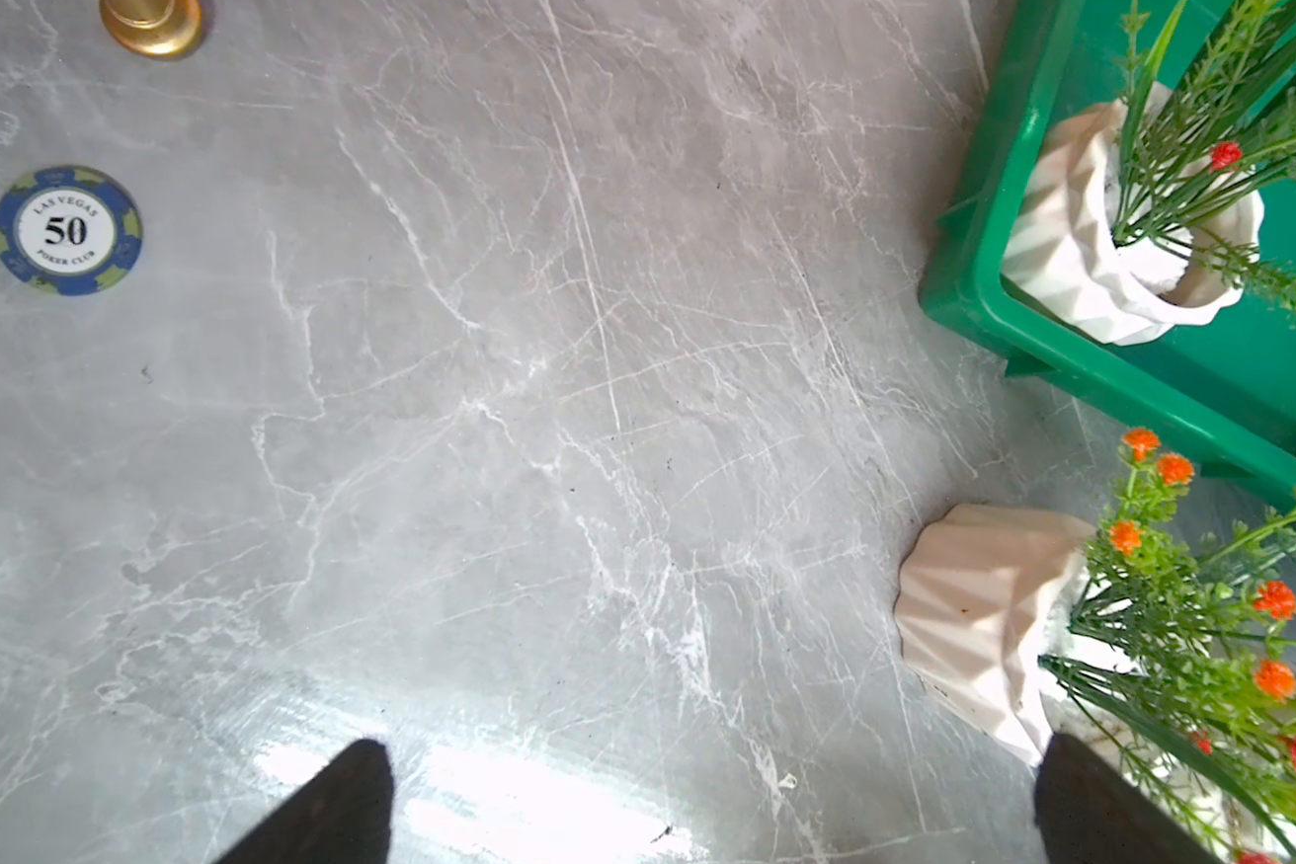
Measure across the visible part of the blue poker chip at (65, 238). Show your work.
Physical size ≈ 4.0 cm
Opposite edges: (52, 291), (83, 167)
Size in pixels = sqrt((83 - 52)^2 + (291 - 167)^2) = 128 px
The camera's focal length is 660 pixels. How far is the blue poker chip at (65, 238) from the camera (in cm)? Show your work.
Distance from the camera = focal length * physical size / size in pixels = 660 * 4.0 / 128 = 20.6 cm
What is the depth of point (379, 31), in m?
0.251
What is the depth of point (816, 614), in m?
0.288
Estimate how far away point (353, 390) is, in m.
0.244
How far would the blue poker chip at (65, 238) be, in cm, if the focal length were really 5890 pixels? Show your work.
Distance from the camera = focal length * physical size / size in pixels = 5890 * 4.0 / 128 = 184.1 cm
